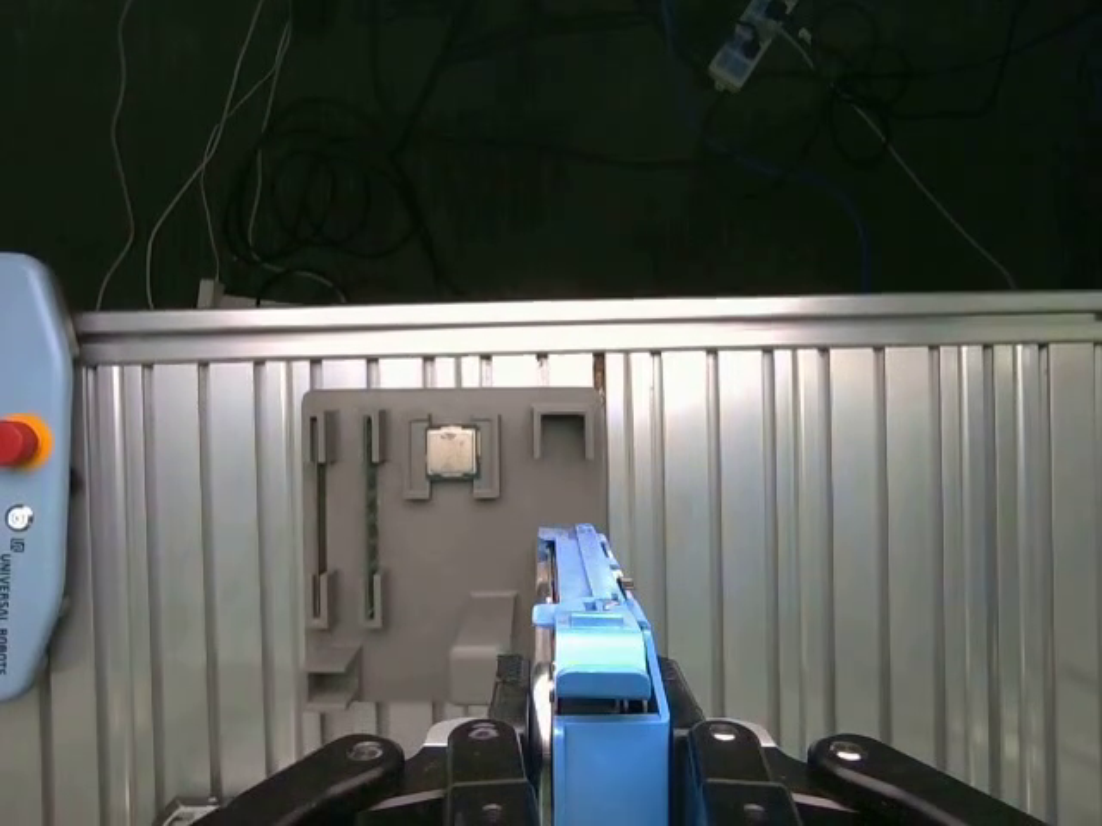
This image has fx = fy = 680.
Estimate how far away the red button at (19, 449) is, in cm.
43.8
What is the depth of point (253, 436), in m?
0.477
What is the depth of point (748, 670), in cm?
48.2
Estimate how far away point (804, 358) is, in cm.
48.2
